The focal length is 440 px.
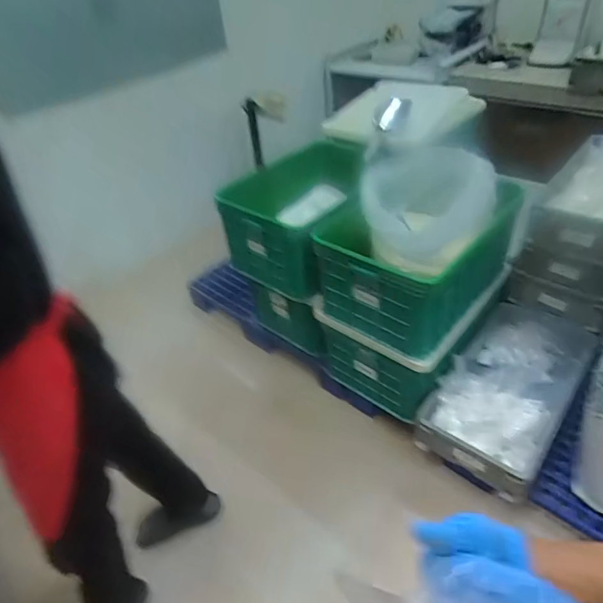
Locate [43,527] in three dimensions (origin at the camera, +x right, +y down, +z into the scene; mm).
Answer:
(-499, 438, 852)

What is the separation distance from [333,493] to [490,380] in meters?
0.694

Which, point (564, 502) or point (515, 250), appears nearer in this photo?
point (564, 502)

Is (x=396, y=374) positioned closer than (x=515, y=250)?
Yes

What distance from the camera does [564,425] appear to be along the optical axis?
1.466m

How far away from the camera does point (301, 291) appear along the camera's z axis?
60.49 inches

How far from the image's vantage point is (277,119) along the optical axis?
108.90 inches

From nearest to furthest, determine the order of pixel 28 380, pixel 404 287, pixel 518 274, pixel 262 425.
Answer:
pixel 28 380
pixel 404 287
pixel 518 274
pixel 262 425

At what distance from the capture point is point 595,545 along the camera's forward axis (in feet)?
1.273

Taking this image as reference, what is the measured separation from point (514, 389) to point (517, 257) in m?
0.505

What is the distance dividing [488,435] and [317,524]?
0.683 metres

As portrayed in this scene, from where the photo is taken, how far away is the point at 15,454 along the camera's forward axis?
2.557ft

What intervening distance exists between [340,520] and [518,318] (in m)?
1.019

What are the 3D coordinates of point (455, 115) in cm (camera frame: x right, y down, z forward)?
(63.0, -76.1, 180.7)

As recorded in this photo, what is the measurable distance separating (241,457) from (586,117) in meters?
2.262

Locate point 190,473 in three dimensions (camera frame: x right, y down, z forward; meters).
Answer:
(-0.368, 0.565, 1.452)

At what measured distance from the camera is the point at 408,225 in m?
1.665

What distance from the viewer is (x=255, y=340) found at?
6.934 ft

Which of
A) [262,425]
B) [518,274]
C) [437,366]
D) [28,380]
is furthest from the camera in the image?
[262,425]

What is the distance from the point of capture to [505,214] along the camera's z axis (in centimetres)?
152.9

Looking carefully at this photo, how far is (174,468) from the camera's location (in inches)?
55.70

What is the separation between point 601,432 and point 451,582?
3.431 ft

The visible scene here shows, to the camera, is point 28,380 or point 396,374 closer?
point 28,380
